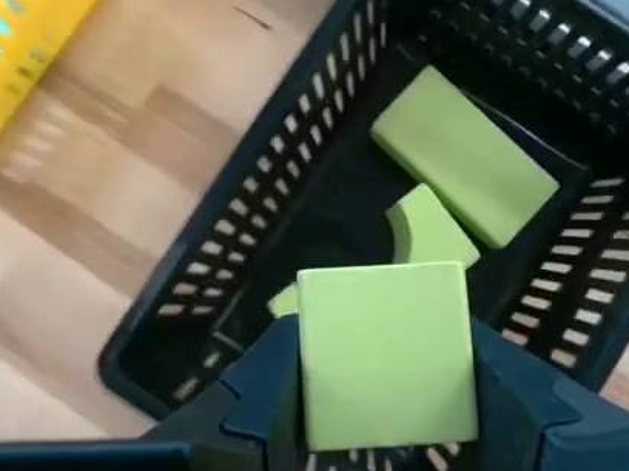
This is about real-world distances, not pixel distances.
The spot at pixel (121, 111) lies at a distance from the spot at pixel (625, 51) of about 0.164 m.
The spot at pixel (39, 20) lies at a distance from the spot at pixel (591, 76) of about 0.172 m.
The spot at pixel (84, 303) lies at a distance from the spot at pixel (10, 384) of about 0.038 m.
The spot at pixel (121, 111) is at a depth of 0.186 m.
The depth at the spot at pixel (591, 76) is 0.150 m.
